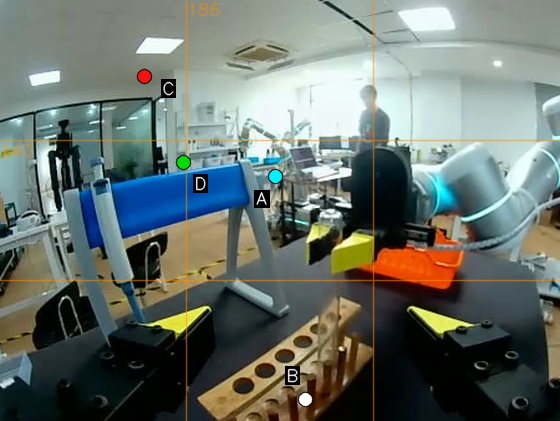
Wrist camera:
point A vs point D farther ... Point D
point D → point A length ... 2.82 m
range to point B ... 0.26 m
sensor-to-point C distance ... 4.24 m
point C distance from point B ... 5.61 m
